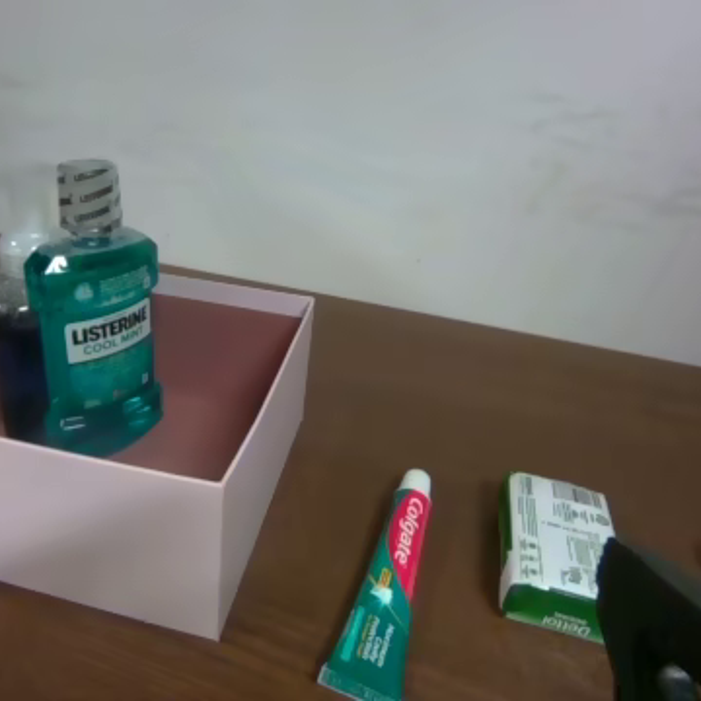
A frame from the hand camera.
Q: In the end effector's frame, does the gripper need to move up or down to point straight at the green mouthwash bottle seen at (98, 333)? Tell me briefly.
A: You'd move down.
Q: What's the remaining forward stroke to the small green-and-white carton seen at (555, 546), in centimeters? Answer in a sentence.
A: The remaining forward travel before the fingers are even with the small green-and-white carton seen at (555, 546) is 17.0 centimeters.
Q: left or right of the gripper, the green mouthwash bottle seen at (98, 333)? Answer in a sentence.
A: With respect to the fingers, the green mouthwash bottle seen at (98, 333) is located on the left.
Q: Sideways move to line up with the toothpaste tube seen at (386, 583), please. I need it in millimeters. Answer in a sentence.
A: Compared with the fingertips, the toothpaste tube seen at (386, 583) sits off to the side by 57 millimeters right.
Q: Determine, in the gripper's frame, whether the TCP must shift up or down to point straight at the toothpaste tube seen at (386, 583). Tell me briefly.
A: You'd move down.
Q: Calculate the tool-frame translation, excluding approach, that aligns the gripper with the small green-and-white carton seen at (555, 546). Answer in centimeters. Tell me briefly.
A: Shift 14.3 centimeters right and 14.5 centimeters down.
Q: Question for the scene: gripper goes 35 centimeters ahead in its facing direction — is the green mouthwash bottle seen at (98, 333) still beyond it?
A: No
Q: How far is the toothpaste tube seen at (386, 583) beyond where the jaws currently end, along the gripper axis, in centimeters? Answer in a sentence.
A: Measured along the approach axis, the fingertips are short of the toothpaste tube seen at (386, 583) by 15.2 centimeters.
